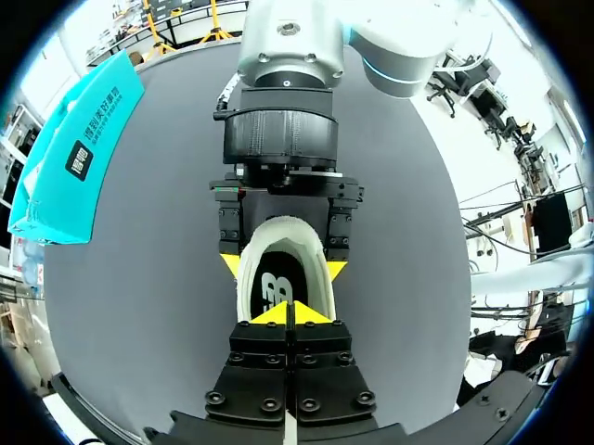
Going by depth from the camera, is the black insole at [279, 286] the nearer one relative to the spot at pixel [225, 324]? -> Yes.
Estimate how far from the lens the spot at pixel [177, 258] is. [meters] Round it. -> 0.22 meters.
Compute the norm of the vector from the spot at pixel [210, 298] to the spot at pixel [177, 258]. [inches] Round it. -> 3 inches.
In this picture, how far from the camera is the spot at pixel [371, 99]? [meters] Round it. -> 0.33 meters.
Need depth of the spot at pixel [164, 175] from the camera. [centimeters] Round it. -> 24 centimeters.
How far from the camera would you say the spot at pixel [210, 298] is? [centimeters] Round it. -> 21 centimeters.
